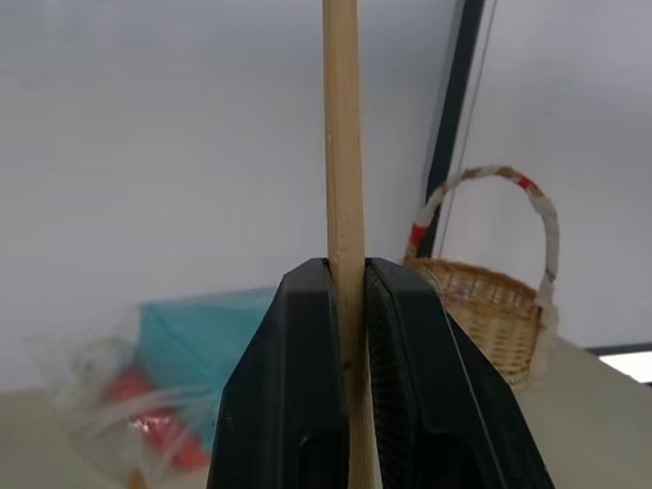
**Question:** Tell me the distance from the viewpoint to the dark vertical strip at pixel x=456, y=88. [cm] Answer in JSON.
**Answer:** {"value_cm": 81.8}

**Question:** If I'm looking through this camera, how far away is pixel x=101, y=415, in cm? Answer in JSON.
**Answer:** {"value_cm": 44.8}

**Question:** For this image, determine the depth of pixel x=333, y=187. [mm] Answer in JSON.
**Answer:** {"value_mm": 97}

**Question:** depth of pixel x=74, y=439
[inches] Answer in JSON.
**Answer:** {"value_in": 17.3}

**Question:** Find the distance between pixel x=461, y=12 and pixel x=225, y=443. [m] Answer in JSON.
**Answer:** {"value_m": 0.848}

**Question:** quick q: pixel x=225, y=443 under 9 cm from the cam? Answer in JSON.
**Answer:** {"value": true}

